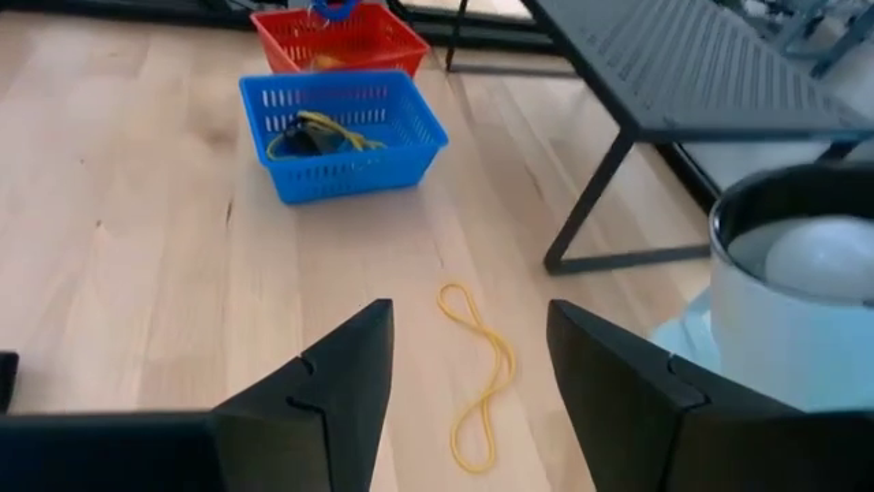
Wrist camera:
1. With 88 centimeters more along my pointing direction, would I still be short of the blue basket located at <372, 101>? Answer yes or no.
No
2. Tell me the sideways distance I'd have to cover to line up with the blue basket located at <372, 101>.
7.4 centimeters left
